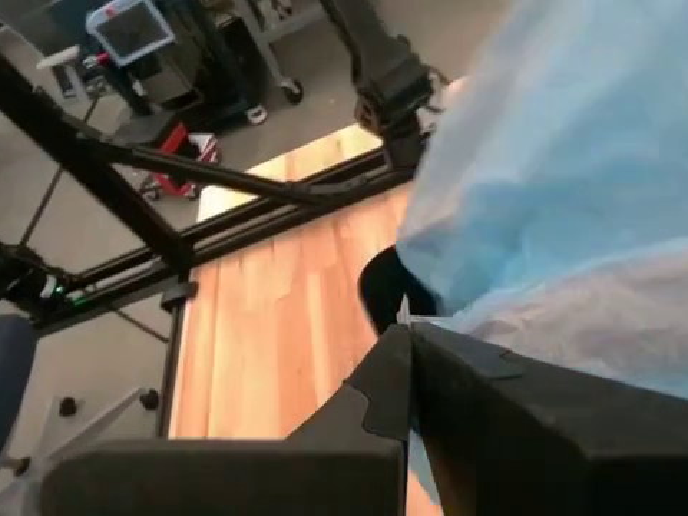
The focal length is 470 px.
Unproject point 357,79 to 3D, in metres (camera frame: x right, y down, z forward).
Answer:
(0.016, -0.204, 0.531)

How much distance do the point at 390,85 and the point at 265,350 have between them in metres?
0.338

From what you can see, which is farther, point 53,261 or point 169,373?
point 53,261

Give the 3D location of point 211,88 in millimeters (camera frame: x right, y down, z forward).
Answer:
(-713, -918, 2537)

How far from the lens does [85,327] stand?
202.1 cm

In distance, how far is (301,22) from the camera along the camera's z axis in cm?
226.3

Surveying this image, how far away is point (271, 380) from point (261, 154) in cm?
187.8

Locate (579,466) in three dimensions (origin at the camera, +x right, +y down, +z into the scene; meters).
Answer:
(0.022, 0.020, 0.042)

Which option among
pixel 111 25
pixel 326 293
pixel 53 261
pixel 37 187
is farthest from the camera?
pixel 37 187

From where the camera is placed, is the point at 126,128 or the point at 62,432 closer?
the point at 62,432

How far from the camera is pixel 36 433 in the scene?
67.92 inches

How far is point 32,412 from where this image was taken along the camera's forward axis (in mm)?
1811

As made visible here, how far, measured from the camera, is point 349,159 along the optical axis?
679 millimetres

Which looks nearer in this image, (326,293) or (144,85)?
(326,293)

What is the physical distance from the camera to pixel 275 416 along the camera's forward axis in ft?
1.597

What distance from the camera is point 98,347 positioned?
6.214ft

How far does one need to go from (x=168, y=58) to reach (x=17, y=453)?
183.3cm

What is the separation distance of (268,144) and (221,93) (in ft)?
1.748

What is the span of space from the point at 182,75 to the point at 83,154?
83.40 inches

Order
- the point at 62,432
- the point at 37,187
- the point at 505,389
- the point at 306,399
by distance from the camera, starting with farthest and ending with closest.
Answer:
1. the point at 37,187
2. the point at 62,432
3. the point at 306,399
4. the point at 505,389

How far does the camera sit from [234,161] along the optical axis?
231.4 centimetres

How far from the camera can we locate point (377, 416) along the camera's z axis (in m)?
0.062

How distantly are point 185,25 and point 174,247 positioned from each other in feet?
6.657
